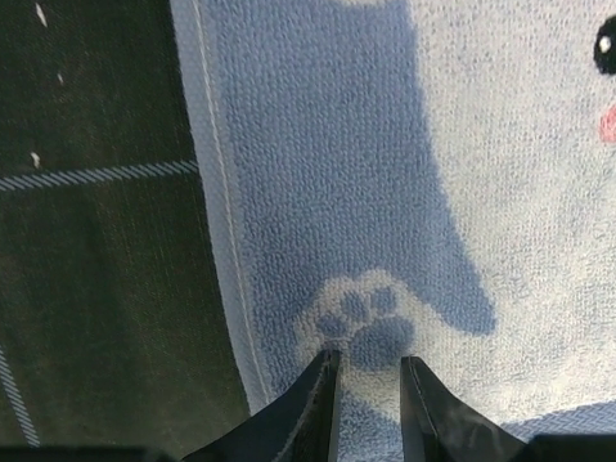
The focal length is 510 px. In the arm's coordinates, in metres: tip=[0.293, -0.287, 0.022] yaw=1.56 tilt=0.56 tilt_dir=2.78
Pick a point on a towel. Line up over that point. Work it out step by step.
Towel: at (526, 192)
Where the gripper would land: (365, 361)
Offset right in the image ≈ 0.045 m
Offset up in the image ≈ 0.050 m
Image right, in the arm's axes = (cos(yaw), sin(yaw)) = (cos(1.56), sin(1.56)) = (0.011, 1.000)
Image up, in the arm's axes = (-sin(yaw), cos(yaw)) = (-1.000, 0.011)
Move = offset right × image right + offset up × image up = 0.045 × (0.011, 1.000) + 0.050 × (-1.000, 0.011) = (-0.050, 0.046) m
New position = tip + move = (0.293, -0.287) + (-0.050, 0.046) = (0.243, -0.241) m
Distance to move = √((-0.050)² + 0.046²) = 0.068 m
Lined up to begin with (within 0.02 m)? 0.068 ≥ 0.02, so no
